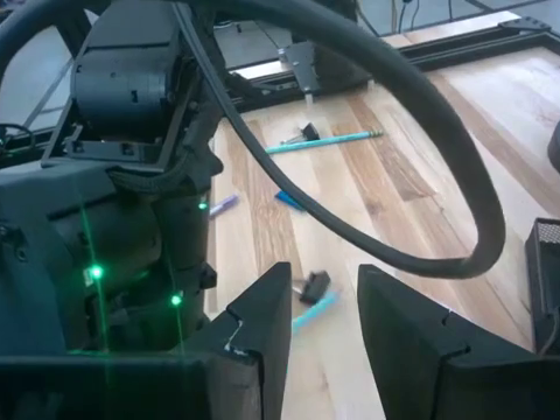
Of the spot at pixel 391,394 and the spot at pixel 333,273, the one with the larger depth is the spot at pixel 333,273.
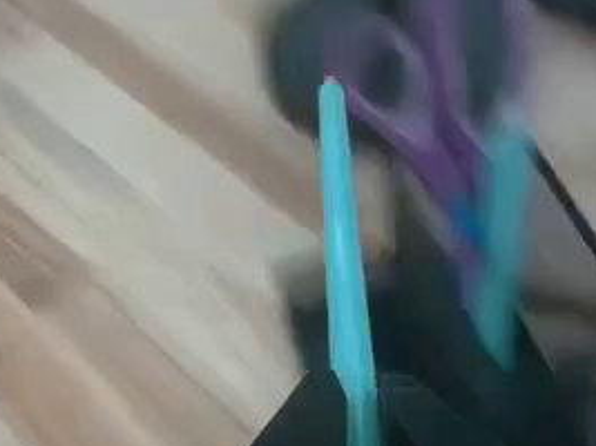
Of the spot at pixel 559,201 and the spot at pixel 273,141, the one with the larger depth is the spot at pixel 273,141.
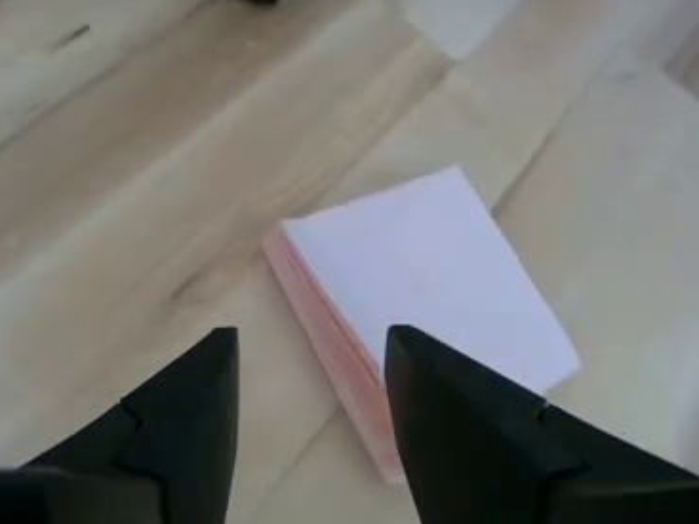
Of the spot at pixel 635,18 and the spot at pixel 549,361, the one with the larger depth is the spot at pixel 635,18.
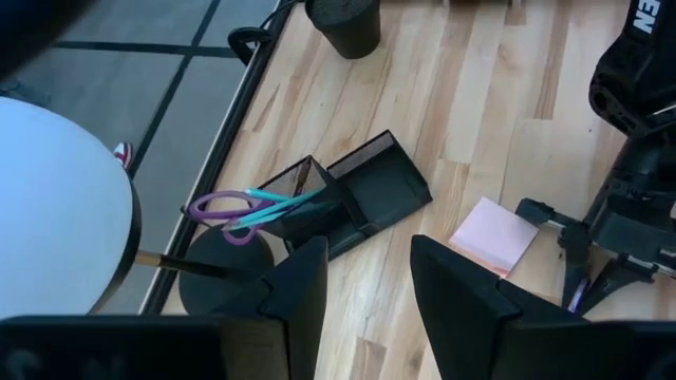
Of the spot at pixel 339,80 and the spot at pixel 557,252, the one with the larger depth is the spot at pixel 339,80.
